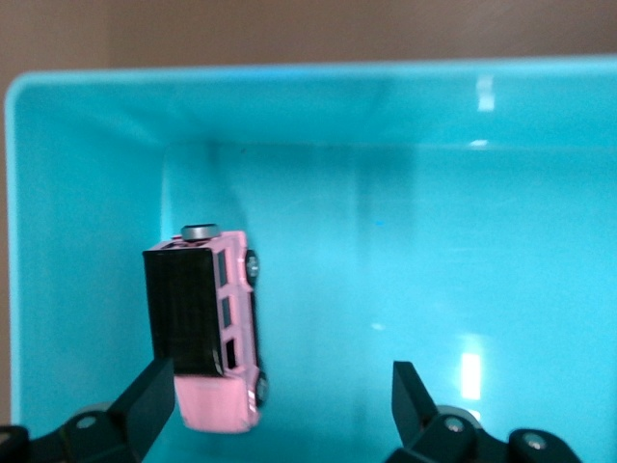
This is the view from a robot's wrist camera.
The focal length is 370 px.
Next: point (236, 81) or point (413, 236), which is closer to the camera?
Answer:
point (236, 81)
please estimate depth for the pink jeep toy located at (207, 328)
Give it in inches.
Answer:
7.7
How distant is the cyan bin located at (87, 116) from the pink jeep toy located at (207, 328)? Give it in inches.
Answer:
4.8
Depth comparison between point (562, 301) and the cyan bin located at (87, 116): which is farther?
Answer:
point (562, 301)
